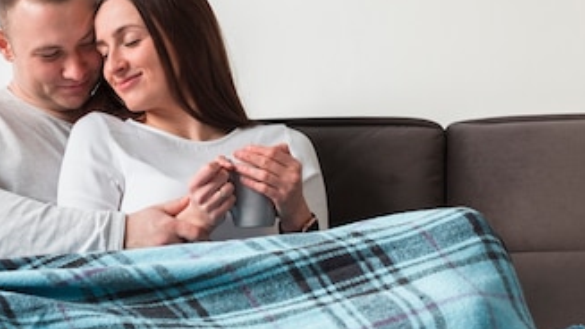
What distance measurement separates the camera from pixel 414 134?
97.7 inches

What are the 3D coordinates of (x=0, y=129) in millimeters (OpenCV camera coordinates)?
(-528, -63, 2357)

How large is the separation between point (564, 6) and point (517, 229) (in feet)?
1.99

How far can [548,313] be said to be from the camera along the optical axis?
2372 mm

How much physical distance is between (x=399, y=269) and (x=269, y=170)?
38 cm

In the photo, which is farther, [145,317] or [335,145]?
[335,145]

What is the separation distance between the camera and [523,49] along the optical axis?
279 centimetres

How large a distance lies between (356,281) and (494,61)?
3.81 ft

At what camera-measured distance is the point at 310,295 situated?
5.69 feet

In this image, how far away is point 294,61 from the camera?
2840mm

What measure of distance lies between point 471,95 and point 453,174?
1.16ft

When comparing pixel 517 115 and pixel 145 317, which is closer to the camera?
pixel 145 317

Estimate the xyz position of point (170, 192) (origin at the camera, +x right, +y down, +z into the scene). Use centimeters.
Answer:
(-21, 5, 221)

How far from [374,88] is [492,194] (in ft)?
1.55

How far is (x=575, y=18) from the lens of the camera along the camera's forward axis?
2.78 m

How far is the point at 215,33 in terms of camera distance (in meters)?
2.39

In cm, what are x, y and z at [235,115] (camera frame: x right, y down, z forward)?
(-10, -9, 238)

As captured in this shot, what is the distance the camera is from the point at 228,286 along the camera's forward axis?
1.75 m

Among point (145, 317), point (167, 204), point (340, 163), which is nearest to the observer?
point (145, 317)

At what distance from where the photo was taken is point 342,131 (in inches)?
98.1

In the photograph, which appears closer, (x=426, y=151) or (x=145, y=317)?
(x=145, y=317)

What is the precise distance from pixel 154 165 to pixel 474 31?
863mm

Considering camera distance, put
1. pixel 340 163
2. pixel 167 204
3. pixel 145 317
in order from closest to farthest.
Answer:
pixel 145 317
pixel 167 204
pixel 340 163
